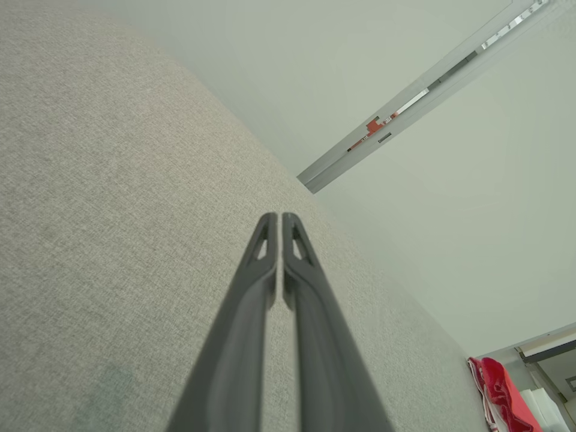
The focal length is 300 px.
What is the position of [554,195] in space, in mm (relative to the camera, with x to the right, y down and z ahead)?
(699, -54, 776)

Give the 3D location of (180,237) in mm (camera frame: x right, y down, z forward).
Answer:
(-82, 17, 220)

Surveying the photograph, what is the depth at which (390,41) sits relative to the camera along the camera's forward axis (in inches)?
24.25

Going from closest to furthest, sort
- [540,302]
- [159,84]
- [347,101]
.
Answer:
1. [159,84]
2. [347,101]
3. [540,302]

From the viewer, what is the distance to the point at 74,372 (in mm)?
137

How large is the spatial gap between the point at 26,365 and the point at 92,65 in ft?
0.85

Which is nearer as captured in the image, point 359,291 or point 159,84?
point 159,84

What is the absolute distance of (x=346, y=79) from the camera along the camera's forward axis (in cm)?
66.5

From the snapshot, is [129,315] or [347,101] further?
[347,101]

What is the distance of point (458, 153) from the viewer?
2.424 feet

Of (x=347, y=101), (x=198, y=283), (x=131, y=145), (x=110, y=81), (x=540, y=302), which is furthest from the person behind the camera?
(x=540, y=302)

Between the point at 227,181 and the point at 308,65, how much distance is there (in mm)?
480

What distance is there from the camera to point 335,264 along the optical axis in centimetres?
38.1

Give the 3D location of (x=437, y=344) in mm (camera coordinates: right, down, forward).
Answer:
(257, 221, 517)

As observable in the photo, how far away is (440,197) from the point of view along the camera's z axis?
2.661 ft

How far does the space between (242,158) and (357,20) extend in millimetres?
463

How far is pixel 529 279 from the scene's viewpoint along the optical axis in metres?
0.94

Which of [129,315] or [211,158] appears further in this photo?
[211,158]

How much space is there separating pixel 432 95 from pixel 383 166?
0.645 feet

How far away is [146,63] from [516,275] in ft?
3.72

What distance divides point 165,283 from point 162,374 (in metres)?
0.06

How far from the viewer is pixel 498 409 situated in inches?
20.46

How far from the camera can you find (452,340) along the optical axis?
0.61 metres
